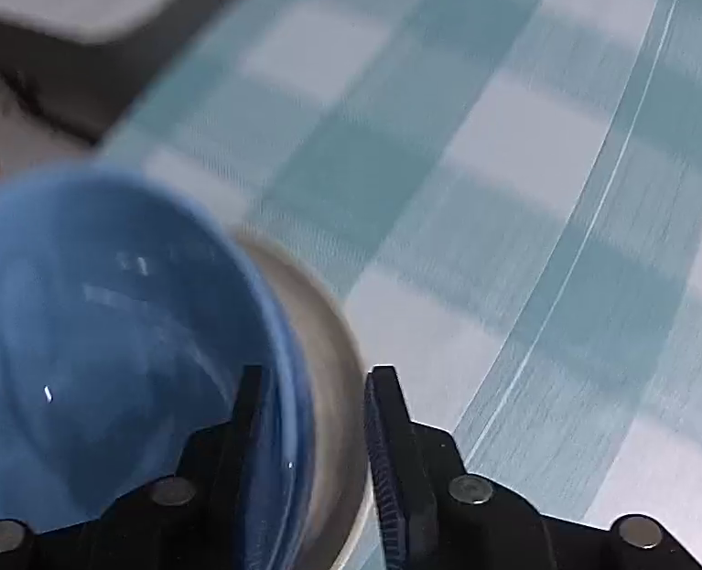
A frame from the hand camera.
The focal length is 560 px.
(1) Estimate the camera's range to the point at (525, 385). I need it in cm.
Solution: 24.7cm
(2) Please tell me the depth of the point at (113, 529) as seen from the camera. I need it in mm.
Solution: 68mm
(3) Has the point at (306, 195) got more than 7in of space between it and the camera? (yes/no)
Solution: Yes
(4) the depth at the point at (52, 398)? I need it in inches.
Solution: 8.2in
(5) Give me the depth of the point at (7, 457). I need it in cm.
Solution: 19.0cm
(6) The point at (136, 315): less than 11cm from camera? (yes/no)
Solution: No
